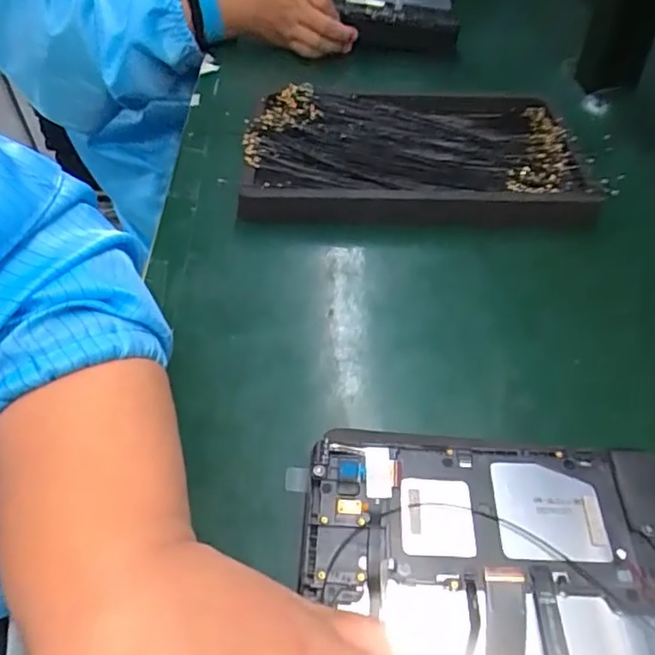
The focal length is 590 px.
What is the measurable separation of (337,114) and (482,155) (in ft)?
0.391

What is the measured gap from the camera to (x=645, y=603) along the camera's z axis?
0.213 meters

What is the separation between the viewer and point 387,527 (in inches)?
9.15

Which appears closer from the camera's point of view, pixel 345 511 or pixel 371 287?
pixel 345 511

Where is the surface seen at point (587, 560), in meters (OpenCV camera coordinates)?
(0.099, 0.089, 0.224)

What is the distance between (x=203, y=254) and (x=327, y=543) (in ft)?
0.702

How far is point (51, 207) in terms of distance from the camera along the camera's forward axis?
0.720ft

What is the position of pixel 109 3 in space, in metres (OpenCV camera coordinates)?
(-0.204, -0.303, 0.549)

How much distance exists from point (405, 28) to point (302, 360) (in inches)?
16.57

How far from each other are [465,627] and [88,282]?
7.25 inches

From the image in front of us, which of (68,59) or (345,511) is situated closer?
(345,511)

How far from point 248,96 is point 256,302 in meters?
0.366

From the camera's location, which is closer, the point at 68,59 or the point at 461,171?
the point at 461,171

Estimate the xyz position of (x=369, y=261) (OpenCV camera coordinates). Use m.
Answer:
(0.028, -0.043, 0.380)

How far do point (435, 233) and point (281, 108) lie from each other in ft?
0.557

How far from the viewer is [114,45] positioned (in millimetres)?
560

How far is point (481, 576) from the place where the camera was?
0.218 metres

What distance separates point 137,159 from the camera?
0.831m

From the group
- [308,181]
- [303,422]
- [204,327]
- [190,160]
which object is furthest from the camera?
[190,160]

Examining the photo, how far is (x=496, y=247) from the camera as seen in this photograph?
0.397m

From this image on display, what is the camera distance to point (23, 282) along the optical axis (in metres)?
0.207

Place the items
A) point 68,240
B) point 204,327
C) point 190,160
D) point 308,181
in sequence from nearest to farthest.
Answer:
1. point 68,240
2. point 204,327
3. point 308,181
4. point 190,160

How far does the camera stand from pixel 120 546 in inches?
6.89
